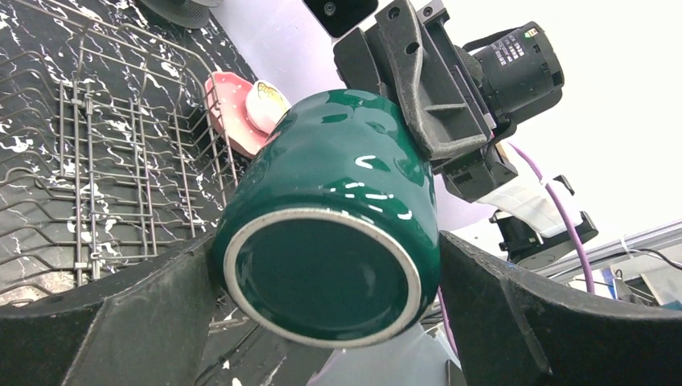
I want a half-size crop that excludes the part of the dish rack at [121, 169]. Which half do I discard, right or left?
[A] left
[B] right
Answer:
[A] left
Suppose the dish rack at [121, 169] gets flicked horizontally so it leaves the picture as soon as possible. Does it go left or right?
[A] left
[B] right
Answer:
[A] left
